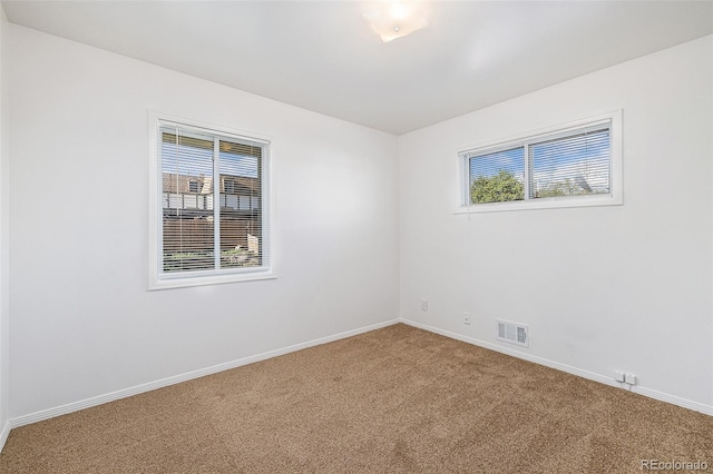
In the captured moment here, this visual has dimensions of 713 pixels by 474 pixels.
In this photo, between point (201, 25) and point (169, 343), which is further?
point (169, 343)

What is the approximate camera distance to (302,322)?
11.6ft

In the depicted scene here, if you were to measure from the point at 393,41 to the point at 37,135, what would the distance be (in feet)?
8.23

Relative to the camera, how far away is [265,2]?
6.34ft

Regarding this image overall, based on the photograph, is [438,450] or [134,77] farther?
[134,77]

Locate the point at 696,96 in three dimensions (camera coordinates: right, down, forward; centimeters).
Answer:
(236, -98, 227)

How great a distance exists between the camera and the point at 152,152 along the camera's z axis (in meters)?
2.63

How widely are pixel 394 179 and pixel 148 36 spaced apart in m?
3.02

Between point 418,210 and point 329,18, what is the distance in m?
2.60

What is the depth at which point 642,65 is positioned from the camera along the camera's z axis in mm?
2500

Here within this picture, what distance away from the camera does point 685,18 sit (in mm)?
2057

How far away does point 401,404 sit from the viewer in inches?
94.2

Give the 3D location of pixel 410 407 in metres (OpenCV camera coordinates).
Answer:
(0.39, 1.22, 2.35)

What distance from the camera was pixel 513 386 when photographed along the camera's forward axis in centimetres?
264

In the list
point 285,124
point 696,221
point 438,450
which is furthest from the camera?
point 285,124

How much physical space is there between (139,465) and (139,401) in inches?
31.8

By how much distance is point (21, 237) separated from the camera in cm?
215

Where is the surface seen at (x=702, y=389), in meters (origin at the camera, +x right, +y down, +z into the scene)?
(2.38, 1.05, 2.26)

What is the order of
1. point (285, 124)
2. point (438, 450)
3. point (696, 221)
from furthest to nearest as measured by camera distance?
point (285, 124), point (696, 221), point (438, 450)

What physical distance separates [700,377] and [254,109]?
4146mm

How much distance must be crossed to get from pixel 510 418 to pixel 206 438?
195 centimetres

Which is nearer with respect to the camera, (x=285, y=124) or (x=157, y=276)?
(x=157, y=276)

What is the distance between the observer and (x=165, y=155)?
2787 millimetres
